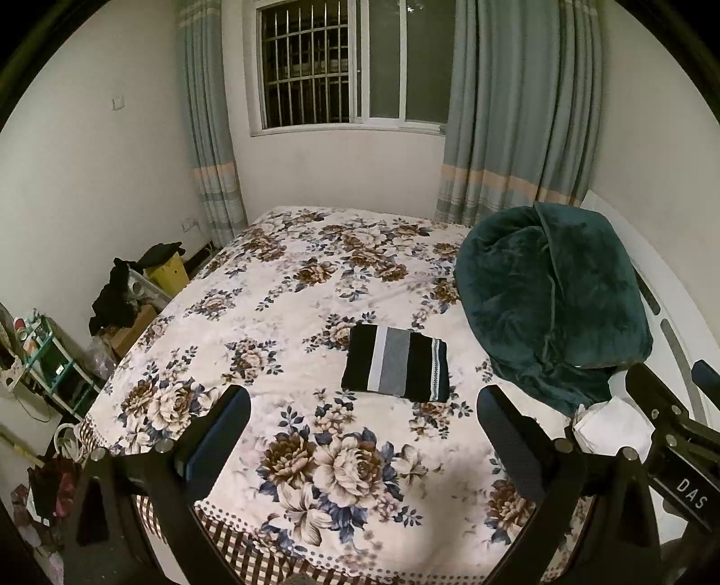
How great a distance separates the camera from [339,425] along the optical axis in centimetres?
65.3

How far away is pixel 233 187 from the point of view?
182.0 centimetres

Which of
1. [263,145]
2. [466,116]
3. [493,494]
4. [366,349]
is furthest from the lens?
[263,145]

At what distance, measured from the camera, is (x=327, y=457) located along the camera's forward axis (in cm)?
58.9

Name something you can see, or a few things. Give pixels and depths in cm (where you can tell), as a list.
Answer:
- bulky dark green blanket (549, 297)
- floral bedspread (278, 297): 98.3 cm
- small striped garment (396, 363): 79.1 cm
- shelf (50, 360)
- barred window (315, 63)

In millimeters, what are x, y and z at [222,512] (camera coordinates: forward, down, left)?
(438, 464, 314)

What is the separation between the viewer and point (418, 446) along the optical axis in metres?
0.617

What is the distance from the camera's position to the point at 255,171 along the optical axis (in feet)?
5.802

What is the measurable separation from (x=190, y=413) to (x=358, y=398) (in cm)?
47.5

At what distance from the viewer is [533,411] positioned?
0.657 metres

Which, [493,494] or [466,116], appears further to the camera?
[466,116]

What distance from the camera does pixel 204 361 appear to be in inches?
29.27

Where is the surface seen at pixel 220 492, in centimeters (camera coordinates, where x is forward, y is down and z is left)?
(47.5, 43.0, 32.8)

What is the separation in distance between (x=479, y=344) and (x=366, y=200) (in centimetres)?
128.3

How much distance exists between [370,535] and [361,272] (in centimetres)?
90.0

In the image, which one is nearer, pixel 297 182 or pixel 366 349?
pixel 366 349

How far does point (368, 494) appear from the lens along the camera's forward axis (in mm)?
524

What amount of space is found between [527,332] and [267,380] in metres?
0.767
